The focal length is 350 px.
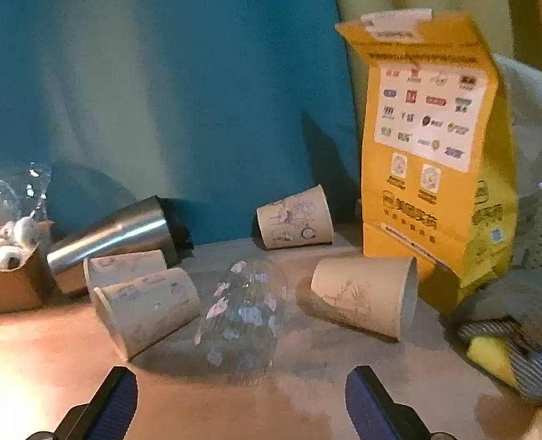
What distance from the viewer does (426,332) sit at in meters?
0.279

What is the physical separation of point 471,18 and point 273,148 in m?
0.297

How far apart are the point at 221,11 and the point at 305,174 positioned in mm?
232

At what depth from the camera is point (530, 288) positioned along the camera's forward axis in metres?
0.217

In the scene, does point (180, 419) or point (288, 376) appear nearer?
point (180, 419)

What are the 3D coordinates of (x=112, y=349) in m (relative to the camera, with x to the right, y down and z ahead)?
(-0.151, 0.120, 0.295)

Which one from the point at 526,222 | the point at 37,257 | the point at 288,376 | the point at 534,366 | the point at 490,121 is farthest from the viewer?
the point at 37,257

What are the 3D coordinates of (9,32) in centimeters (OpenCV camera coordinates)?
(-31.9, -26.0, 31.0)

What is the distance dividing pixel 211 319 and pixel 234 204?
225mm

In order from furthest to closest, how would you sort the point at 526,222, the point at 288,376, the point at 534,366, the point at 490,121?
the point at 526,222, the point at 288,376, the point at 490,121, the point at 534,366

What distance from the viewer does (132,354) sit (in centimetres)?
26.5

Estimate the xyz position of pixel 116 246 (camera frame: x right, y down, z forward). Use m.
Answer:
(-0.172, 0.026, 0.367)

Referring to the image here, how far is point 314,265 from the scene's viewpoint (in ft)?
1.310

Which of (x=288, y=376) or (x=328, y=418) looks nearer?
(x=328, y=418)

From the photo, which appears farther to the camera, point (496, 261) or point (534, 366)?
point (496, 261)

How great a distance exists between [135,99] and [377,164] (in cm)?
28.9

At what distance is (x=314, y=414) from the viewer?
0.221 metres

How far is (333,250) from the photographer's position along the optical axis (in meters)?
0.423

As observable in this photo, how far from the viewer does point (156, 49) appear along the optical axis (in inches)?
14.47

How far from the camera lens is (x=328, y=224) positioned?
40.3 cm

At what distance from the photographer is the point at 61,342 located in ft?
1.000

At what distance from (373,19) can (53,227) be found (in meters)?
0.471

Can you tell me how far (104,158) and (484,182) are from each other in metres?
0.430
